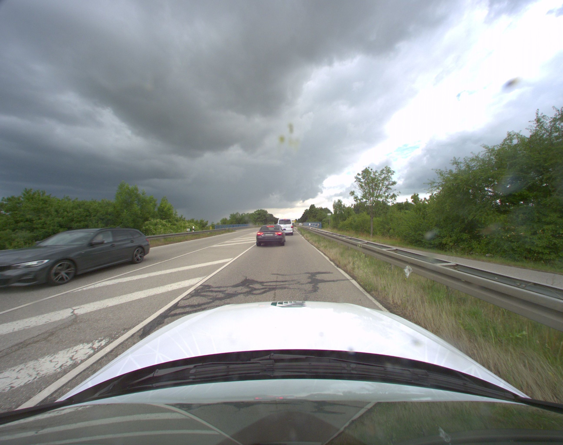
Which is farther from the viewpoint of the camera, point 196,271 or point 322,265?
point 322,265

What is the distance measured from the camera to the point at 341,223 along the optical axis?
28.6 meters

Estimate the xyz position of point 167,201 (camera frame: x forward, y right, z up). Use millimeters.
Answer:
(28623, -16014, 2693)

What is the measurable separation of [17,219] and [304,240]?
1999 centimetres

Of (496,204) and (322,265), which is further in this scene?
(496,204)

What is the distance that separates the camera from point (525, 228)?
7.28 metres

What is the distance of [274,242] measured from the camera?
13062mm

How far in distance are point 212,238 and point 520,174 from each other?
2142 centimetres

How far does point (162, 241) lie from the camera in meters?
10.1

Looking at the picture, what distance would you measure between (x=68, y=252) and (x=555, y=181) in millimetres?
14565

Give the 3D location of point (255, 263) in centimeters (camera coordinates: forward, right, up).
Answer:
(796, -114, -156)

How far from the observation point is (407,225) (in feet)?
39.5

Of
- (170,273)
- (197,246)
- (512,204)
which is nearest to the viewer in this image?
(170,273)

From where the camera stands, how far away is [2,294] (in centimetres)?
485

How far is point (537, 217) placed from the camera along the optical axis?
7.13m

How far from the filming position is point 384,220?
20.0m

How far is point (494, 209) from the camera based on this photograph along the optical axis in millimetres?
8735

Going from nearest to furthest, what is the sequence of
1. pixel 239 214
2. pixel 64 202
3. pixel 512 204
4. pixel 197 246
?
pixel 512 204 < pixel 197 246 < pixel 64 202 < pixel 239 214

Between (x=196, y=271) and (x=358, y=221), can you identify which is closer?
(x=196, y=271)

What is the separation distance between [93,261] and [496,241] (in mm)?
13849

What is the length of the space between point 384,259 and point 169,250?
12.0 m

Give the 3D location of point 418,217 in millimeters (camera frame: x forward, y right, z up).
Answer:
(12023, 7561, 199)

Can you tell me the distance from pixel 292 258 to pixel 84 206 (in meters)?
17.4
